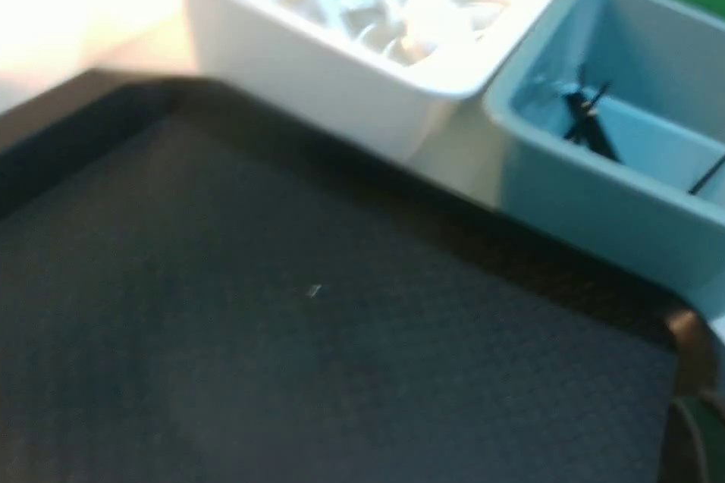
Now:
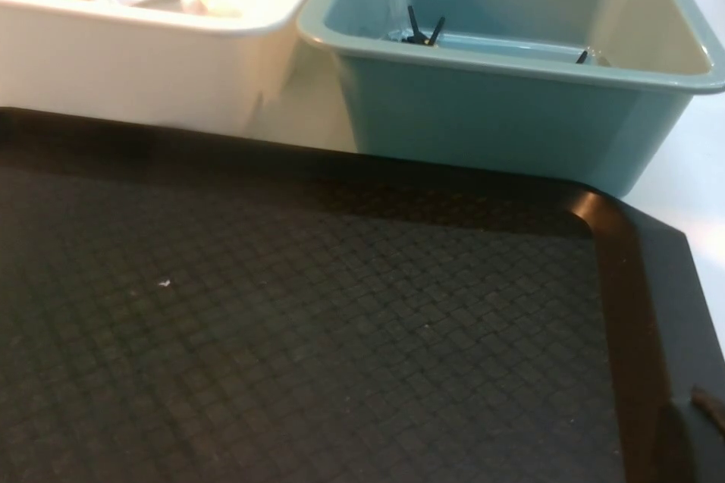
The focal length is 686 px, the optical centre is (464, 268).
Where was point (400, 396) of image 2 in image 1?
[473, 455]
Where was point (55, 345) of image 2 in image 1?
[222, 320]
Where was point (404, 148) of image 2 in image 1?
[538, 220]
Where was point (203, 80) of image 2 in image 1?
[389, 116]
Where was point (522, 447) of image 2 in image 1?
out of view
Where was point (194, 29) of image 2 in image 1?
[404, 84]
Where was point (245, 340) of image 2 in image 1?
[364, 362]
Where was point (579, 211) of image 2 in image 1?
[673, 324]
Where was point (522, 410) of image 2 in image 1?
out of view
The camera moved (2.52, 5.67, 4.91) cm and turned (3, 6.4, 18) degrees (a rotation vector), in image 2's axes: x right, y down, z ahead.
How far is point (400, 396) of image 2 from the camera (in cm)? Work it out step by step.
In image 1: (473, 455)
Lens distortion: small
Without the rotation = (473, 455) rotated by (-3, -6.4, -18) degrees = (461, 493)
Parallax in y = 493 - 396 = 97 px
Pixels from centre = 493 - 268 = 225 px
Depth = (focal length * move down - pixels from centre * move ahead) / parallax = (686 * 5.67 - 225 * 4.91) / 97 = (3889.62 - 1104.75) / 97 = 2784.87 / 97 = 28.7 cm
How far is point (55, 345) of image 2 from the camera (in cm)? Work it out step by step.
In image 1: (222, 320)
Lens distortion: small
Without the rotation = (222, 320) rotated by (-3, -6.4, -18) degrees = (167, 448)
Parallax in x = 167 - 55 = 112 px
Pixels from centre = 167 - 464 = -297 px
Depth = (focal length * move right - pixels from centre * move ahead) / parallax = (686 * 2.52 - (-297) * 4.91) / 112 = (1728.72 - (-1458.27)) / 112 = 3186.99 / 112 = 28.5 cm
